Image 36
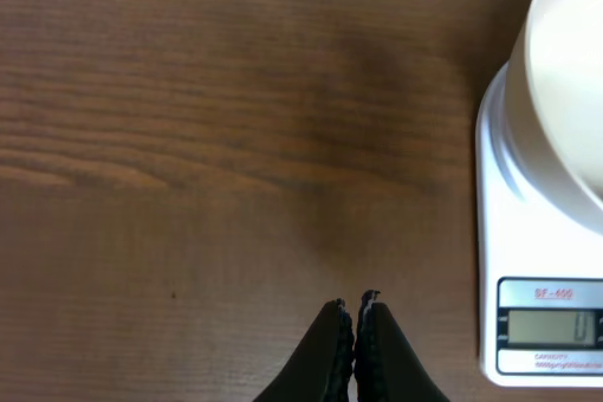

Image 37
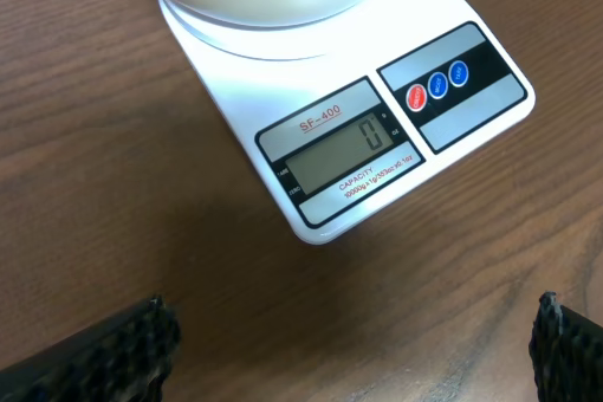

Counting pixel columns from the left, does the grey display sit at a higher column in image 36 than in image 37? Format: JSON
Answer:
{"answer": "yes"}
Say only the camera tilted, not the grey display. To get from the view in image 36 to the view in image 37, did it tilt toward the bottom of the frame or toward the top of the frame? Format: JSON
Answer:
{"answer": "toward the bottom of the frame"}
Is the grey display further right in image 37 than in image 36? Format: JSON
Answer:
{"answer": "no"}
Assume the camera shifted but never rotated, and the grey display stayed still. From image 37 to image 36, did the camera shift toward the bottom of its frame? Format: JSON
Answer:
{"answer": "no"}
